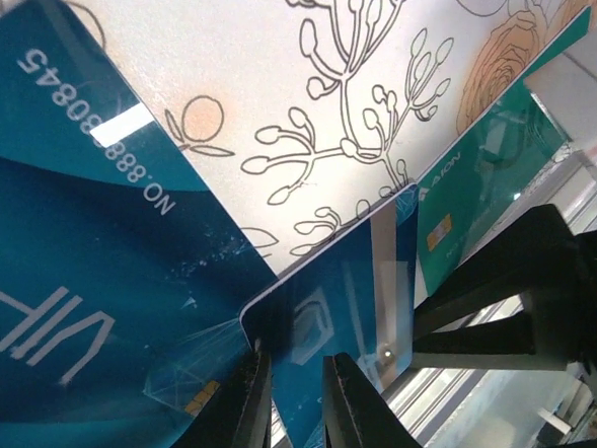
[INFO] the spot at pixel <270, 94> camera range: 6.8 cm
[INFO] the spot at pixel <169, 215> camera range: 6.5 cm
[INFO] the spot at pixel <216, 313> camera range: 8.2 cm
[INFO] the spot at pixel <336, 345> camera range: 11.5 cm
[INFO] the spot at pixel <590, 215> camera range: 23.4 cm
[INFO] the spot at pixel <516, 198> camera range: 15.9 cm
